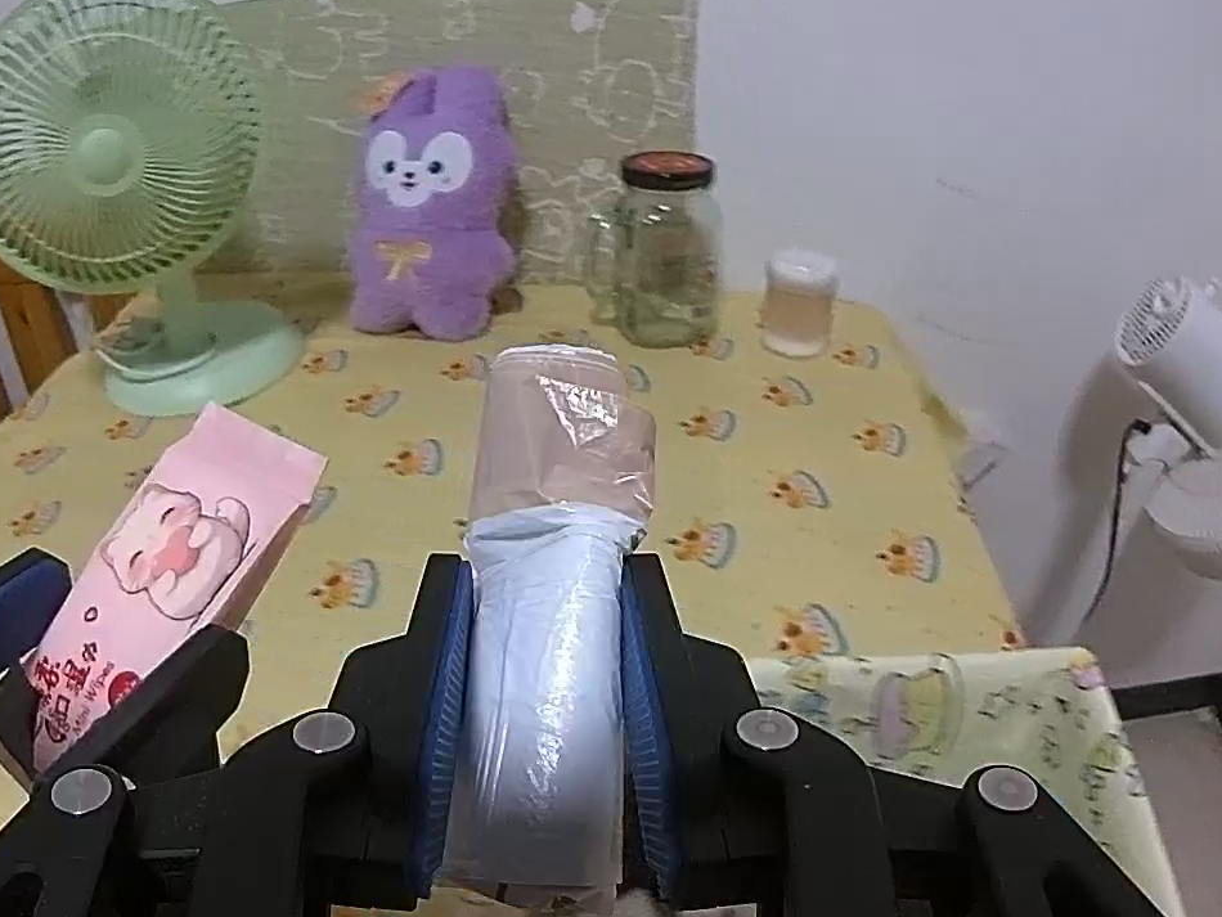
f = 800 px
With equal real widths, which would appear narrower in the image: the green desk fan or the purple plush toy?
The purple plush toy.
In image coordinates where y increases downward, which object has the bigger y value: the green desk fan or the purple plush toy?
The purple plush toy.
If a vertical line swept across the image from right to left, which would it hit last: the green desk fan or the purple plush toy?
The green desk fan.
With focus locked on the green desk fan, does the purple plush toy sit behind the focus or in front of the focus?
Behind the focus.
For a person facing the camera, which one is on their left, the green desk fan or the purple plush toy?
The purple plush toy.
